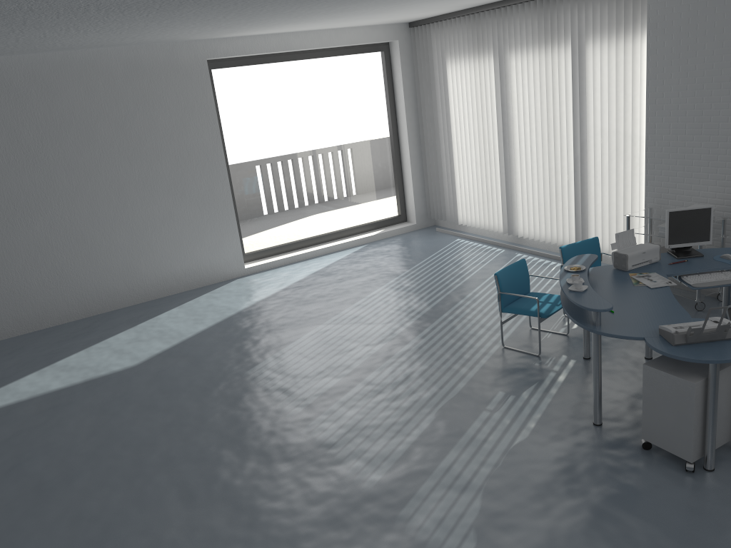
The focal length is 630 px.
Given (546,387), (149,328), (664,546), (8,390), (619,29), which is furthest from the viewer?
(149,328)

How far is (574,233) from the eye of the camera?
25.9 feet

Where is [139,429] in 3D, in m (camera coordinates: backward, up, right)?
(-5.15, -1.27, -1.84)

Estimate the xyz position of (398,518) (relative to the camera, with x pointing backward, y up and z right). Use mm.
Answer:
(-3756, -1451, 197)

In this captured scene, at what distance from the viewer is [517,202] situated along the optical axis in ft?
28.0

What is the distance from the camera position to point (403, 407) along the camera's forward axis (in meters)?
4.99

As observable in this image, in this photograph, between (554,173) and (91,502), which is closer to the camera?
(91,502)

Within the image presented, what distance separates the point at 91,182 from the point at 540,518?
21.6ft

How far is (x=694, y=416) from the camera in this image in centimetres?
372

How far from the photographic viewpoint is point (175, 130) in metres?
8.20

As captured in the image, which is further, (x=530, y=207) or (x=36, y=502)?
(x=530, y=207)

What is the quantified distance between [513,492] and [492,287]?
3765 mm

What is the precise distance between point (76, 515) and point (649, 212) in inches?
226

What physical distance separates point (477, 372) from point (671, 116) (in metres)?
3.29

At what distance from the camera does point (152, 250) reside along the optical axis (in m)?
8.35

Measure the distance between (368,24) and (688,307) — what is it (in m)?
5.74

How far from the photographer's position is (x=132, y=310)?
8178mm

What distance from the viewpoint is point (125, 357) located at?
667 cm

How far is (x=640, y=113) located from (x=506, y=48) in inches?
85.2

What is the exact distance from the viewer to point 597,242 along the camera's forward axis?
20.8 feet

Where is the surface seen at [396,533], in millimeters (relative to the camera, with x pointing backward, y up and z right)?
(-3634, -1490, 178)

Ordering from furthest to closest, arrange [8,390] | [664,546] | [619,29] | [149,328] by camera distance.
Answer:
[149,328]
[619,29]
[8,390]
[664,546]

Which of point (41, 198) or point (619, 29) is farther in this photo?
point (41, 198)
